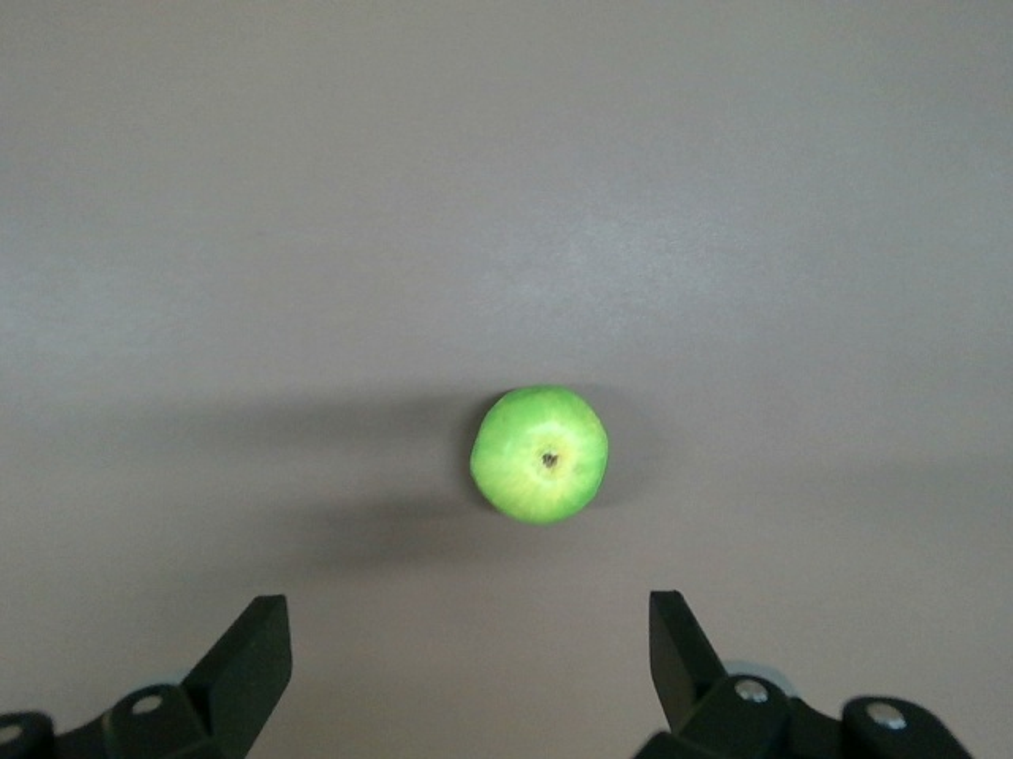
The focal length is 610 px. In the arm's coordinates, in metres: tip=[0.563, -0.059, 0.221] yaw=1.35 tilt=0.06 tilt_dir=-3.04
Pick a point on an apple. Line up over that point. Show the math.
Apple: pixel (540, 454)
Going straight down, the gripper lands at: (493, 469)
Gap right in the picture ~ 0.026 m
Gap up in the picture ~ 0.009 m
Picture right, in the arm's axes = (cos(yaw), sin(yaw)) = (cos(1.35), sin(1.35)) = (0.219, 0.976)
Picture up, in the arm's axes = (-sin(yaw), cos(yaw)) = (-0.976, 0.219)
Move = gap right * picture right + gap up * picture up = 0.026 * (0.219, 0.976) + 0.009 * (-0.976, 0.219) = (-0.003, 0.027) m
Target = tip + move = (0.563, -0.059) + (-0.003, 0.027) = (0.560, -0.032) m
Distance to move = sqrt((-0.003)**2 + 0.027**2) = 0.027 m
Lined up to begin with (within 0.02 m)? 0.027 >= 0.02, so no
